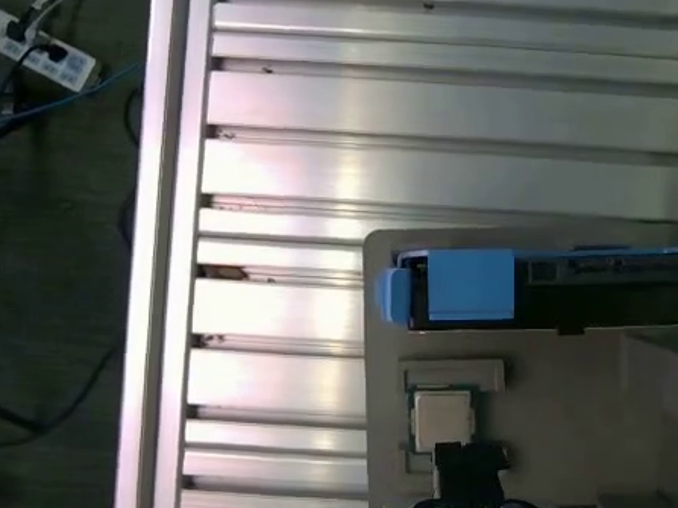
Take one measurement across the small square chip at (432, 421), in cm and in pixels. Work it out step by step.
Real size ≈ 3.3 cm
Opposite edges: (411, 421), (473, 421)
Apparent size = 473 − 411 = 62 px
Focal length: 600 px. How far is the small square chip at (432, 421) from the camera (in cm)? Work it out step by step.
Depth = focal length × real size / apparent size = 600 × 3.3 / 62 = 31.9 cm
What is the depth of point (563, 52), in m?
0.348
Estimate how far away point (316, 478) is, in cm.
33.9
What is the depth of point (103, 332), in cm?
117.5
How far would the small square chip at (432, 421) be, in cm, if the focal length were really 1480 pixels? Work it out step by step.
Depth = focal length × real size / apparent size = 1480 × 3.3 / 62 = 78.8 cm
